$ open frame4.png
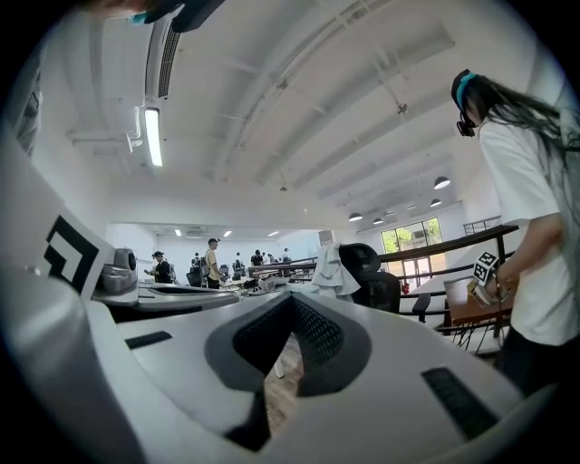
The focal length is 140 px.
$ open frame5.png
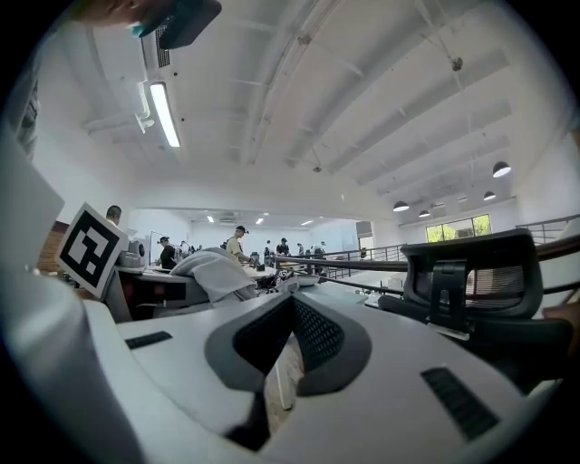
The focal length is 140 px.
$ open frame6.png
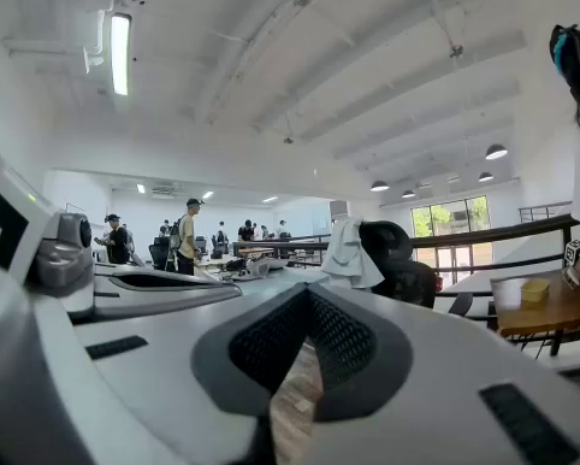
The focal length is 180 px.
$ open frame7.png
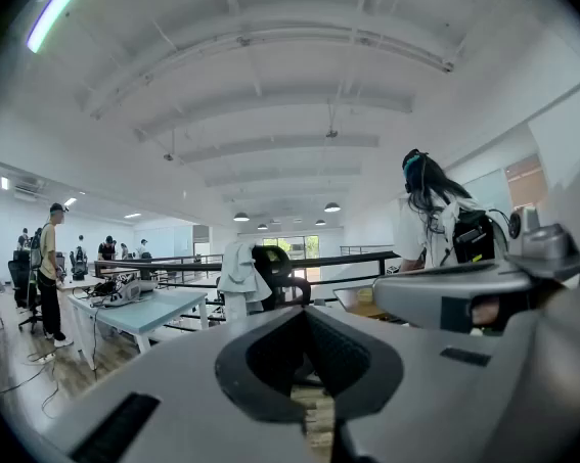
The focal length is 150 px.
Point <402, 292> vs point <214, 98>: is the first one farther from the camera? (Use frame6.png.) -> no
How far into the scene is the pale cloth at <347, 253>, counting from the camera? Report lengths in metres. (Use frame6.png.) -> 0.68 m
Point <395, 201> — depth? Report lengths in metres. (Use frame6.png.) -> 6.42 m
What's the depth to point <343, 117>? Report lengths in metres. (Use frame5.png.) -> 2.56 m
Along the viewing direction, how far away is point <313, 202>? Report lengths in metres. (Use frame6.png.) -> 6.47 m
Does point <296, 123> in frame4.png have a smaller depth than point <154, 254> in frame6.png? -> yes
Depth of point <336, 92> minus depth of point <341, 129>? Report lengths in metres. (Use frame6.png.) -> -1.40 m
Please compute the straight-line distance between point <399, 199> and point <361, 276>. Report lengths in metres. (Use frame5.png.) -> 4.17 m
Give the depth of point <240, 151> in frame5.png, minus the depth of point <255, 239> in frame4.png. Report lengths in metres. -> -3.23 m
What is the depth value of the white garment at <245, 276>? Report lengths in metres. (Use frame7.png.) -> 0.63 m
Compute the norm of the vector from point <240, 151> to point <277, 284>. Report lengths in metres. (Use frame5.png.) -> 3.50 m
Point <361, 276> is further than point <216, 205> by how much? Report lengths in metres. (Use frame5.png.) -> 1.87 m
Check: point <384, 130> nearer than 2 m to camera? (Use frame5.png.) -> no
